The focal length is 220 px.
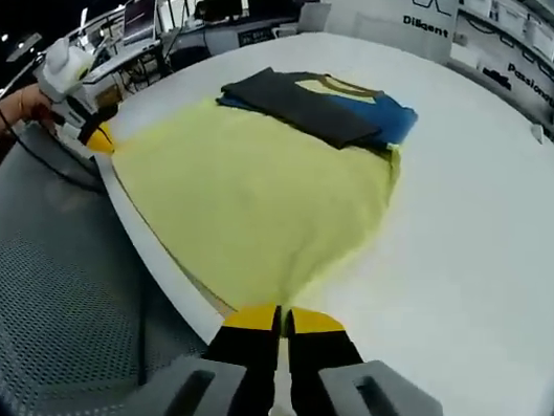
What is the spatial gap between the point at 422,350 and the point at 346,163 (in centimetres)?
20.1

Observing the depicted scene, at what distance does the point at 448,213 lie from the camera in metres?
0.19

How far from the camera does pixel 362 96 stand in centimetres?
33.7

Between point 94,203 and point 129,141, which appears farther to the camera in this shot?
point 129,141

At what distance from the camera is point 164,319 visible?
0.15 meters

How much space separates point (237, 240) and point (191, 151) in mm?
157

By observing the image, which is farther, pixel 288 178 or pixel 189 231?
pixel 288 178

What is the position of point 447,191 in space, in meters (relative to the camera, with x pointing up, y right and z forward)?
(0.019, 0.203, 0.206)

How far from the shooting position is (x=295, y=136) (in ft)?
0.89

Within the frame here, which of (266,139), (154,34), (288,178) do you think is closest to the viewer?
(288,178)

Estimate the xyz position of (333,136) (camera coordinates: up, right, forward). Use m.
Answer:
(0.089, 0.071, 0.260)

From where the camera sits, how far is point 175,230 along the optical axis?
199 mm

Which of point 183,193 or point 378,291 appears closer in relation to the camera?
point 378,291

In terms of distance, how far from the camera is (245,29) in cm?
166.9

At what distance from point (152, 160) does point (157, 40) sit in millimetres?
569

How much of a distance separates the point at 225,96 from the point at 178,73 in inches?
14.21

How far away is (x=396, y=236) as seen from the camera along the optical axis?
0.587ft

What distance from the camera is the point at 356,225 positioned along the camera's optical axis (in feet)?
0.61

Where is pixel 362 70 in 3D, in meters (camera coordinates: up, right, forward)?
(0.346, 0.217, 0.450)

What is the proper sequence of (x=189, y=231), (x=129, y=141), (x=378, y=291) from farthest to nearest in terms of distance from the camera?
(x=129, y=141) > (x=189, y=231) > (x=378, y=291)

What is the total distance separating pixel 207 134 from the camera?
0.959 ft

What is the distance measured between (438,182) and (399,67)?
1.736 feet

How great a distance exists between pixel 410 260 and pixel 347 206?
7.7cm
